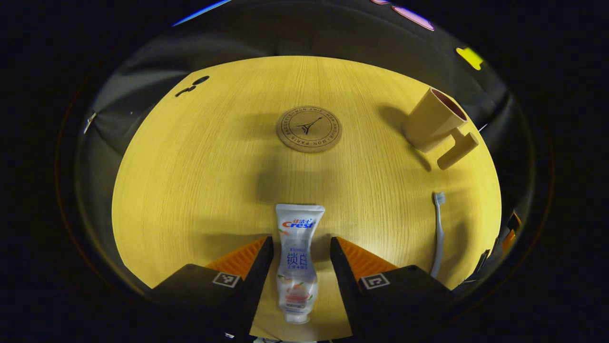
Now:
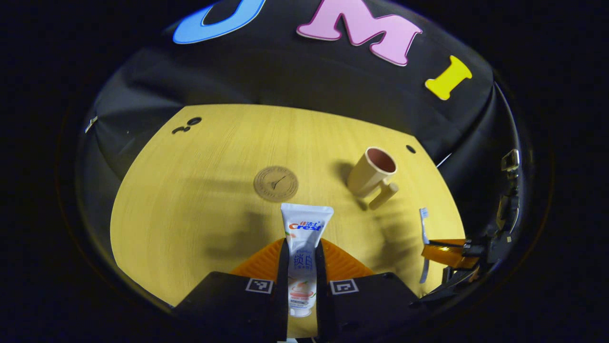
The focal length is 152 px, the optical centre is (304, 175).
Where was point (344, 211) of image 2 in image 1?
[406, 168]
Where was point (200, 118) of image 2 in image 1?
[207, 76]
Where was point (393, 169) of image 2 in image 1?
[463, 118]
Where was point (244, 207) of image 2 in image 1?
[263, 165]
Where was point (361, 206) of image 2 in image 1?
[425, 164]
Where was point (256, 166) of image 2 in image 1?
[280, 109]
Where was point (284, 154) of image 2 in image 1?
[317, 95]
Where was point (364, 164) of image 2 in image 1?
[432, 103]
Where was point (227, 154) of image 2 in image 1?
[240, 102]
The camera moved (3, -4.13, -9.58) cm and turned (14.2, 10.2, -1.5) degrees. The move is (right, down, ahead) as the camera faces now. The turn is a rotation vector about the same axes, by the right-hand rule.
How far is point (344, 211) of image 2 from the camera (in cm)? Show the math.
Match in image 1: (406, 168)
Lens distortion: too large to triangulate
Estimated depth ≈ 30.3 cm
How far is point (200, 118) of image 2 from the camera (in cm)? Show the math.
Match in image 1: (207, 76)
Lens distortion: too large to triangulate
Estimated depth ≈ 41.7 cm
